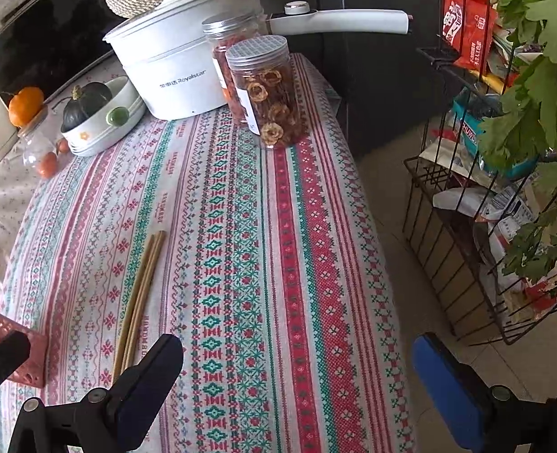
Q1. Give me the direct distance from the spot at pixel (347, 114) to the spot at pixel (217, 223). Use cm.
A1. 41.7 centimetres

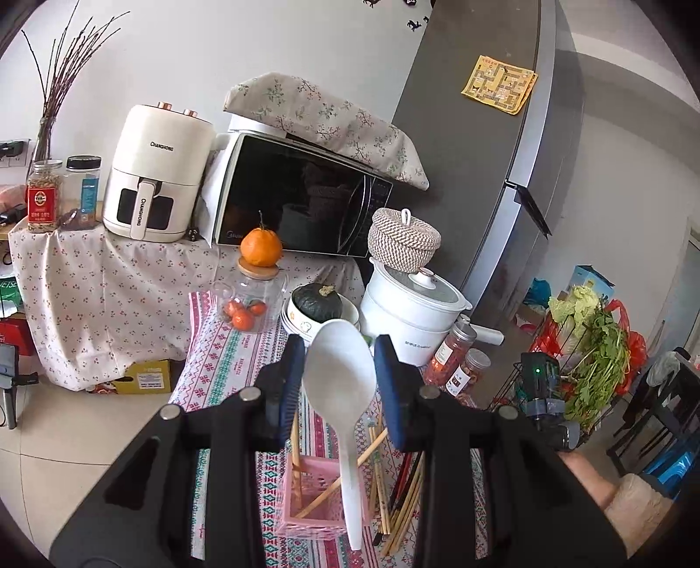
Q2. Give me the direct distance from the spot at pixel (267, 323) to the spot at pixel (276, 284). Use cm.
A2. 9.0 centimetres

